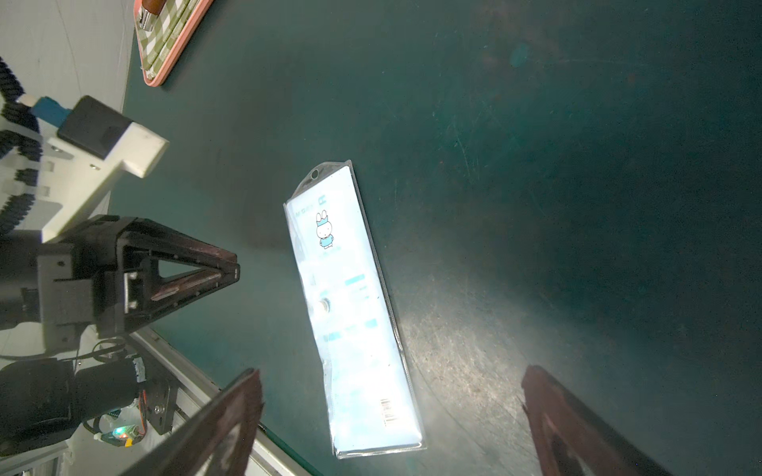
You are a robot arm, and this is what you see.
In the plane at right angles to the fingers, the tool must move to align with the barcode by 0.0 centimeters to the left and 12.4 centimeters down.
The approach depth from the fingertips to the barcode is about 7.0 centimeters.
